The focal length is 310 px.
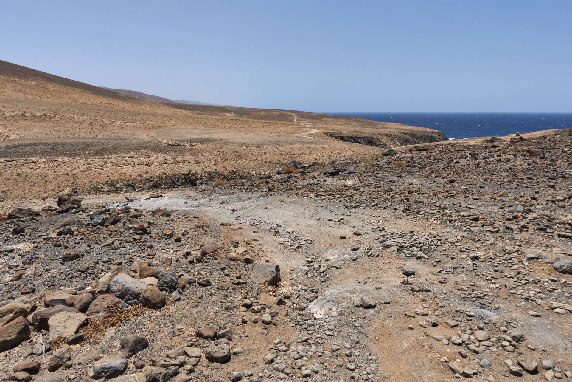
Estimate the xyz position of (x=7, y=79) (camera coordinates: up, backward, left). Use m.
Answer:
(21.33, -58.53, 53.14)

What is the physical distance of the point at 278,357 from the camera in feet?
18.2

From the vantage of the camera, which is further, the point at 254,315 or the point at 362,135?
the point at 362,135

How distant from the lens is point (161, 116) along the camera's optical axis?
178 feet

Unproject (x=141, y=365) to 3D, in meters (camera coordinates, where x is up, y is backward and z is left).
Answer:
(-2.94, -5.17, 2.43)

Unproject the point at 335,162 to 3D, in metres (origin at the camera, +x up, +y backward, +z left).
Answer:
(2.56, -27.77, -4.49)

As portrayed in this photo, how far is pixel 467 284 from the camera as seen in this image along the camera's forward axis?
23.9 ft

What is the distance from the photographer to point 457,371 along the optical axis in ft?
16.2

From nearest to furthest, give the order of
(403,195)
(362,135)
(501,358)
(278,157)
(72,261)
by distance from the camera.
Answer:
(501,358)
(72,261)
(403,195)
(278,157)
(362,135)

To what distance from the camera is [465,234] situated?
967 centimetres

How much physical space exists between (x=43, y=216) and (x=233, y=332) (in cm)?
1255

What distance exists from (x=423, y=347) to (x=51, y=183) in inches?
934

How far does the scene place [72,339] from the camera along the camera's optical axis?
18.5ft

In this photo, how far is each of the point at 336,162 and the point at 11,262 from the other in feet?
75.3

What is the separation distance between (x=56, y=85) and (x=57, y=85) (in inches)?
12.0

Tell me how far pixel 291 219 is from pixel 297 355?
308 inches

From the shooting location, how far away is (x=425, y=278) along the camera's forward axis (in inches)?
309

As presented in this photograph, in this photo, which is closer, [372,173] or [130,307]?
[130,307]

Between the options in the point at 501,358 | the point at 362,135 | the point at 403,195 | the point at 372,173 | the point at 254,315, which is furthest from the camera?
the point at 362,135

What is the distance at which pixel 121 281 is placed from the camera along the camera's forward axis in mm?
7141

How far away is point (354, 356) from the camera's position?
219 inches

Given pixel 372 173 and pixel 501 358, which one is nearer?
pixel 501 358

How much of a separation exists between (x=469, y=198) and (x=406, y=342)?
370 inches
